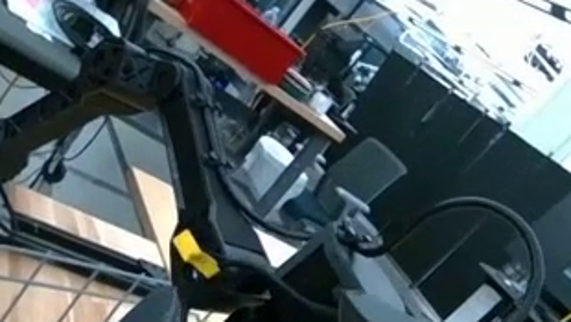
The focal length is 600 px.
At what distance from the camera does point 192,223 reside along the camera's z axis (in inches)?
18.49

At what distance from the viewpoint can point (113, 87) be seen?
580mm

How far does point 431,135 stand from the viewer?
5617mm

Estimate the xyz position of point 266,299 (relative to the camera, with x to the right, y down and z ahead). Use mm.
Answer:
(-15, 99, 419)

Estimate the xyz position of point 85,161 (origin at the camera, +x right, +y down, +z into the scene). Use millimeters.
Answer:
(-1119, -1, 3221)

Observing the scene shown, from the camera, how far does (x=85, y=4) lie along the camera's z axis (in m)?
1.337

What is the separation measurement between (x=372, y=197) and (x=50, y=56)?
304.2cm

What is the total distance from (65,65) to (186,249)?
0.757 m

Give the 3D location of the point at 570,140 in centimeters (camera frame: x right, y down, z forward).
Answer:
(213.4, -13.7, 485.0)

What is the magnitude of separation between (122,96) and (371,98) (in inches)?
215.38

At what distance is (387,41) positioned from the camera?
581.8 cm

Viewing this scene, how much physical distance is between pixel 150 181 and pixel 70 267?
1.955 feet

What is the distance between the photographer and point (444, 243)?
5.658 m

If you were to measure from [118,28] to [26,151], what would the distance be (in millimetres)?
782

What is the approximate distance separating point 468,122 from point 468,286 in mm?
1449

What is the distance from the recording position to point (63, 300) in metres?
0.787

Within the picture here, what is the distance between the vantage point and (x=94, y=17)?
1327mm

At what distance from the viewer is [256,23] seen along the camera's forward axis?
2.688 meters
